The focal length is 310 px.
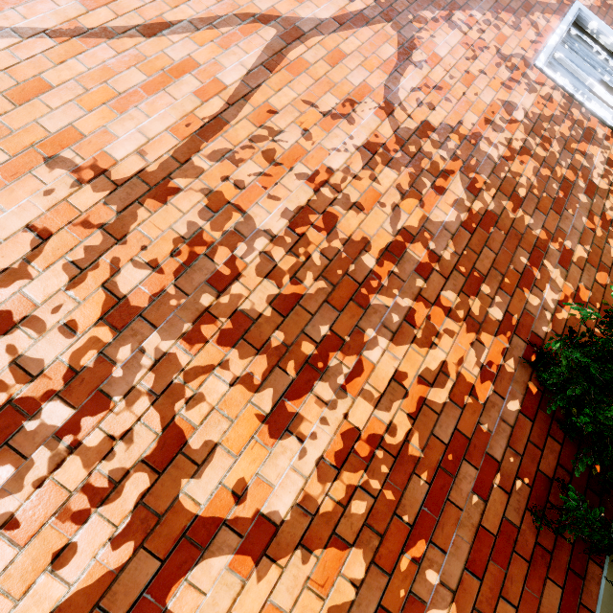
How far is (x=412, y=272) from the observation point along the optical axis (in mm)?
2176

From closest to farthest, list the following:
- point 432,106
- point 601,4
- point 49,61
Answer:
1. point 49,61
2. point 432,106
3. point 601,4

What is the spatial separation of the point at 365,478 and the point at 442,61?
3.74m

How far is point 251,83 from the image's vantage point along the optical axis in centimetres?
231

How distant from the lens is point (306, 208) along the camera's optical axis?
6.91 feet

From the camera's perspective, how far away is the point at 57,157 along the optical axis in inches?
69.8

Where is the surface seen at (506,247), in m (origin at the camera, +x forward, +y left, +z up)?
(2.49, -1.62, 0.48)

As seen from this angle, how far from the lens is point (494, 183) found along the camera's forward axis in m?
2.68

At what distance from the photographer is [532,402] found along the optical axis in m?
2.11

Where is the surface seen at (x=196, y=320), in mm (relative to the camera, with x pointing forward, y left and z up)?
(1707, 611, -77)

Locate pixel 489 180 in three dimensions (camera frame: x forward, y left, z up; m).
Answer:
(2.67, -1.60, 1.10)

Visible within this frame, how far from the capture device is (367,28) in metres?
2.86

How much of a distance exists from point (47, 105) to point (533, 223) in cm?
365

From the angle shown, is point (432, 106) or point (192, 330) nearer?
point (192, 330)

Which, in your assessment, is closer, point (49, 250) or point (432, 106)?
point (49, 250)

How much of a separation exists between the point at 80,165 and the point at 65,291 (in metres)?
0.78

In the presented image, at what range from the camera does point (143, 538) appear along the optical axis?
4.51 ft

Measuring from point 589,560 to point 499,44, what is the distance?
4.70m

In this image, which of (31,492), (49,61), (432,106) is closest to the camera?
(31,492)

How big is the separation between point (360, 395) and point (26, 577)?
167 cm

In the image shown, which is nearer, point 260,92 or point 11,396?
point 11,396

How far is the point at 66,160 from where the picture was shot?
1.78 meters

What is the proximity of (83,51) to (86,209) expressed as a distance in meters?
1.19
